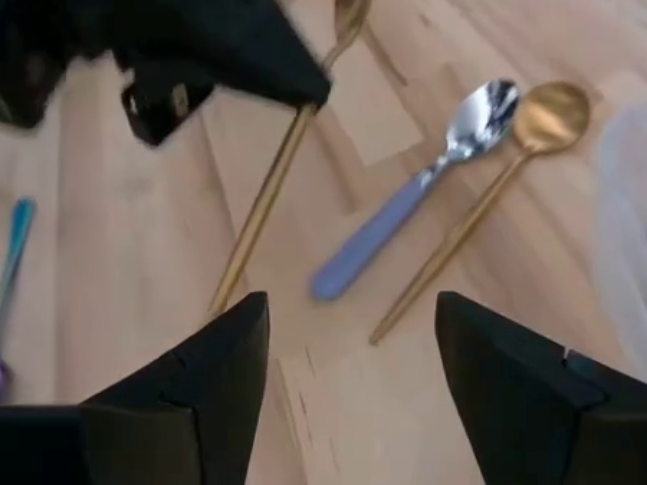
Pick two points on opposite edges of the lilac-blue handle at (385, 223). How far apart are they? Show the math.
Real size ≈ 9.0 cm
Opposite edges: (315, 298), (426, 181)
Apparent size = sqrt((426 - 315)^2 + (298 - 181)^2) = 161 px
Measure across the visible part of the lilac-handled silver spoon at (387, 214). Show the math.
Real size ≈ 16.4 cm
Opposite edges: (311, 292), (516, 86)
Apparent size = sqrt((516 - 311)^2 + (292 - 86)^2) = 291 px
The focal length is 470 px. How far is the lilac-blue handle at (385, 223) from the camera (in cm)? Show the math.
Depth = focal length * real size / apparent size = 470 * 9.0 / 161 = 26.3 cm
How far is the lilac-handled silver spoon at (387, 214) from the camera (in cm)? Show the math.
Depth = focal length * real size / apparent size = 470 * 16.4 / 291 = 26.5 cm
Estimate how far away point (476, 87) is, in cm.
29.5
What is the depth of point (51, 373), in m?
0.288
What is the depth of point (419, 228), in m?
0.257
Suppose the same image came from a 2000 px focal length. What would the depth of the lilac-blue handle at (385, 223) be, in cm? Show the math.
Depth = focal length * real size / apparent size = 2000 * 9.0 / 161 = 111.8 cm
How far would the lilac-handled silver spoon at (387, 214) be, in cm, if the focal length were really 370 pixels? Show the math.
Depth = focal length * real size / apparent size = 370 * 16.4 / 291 = 20.9 cm
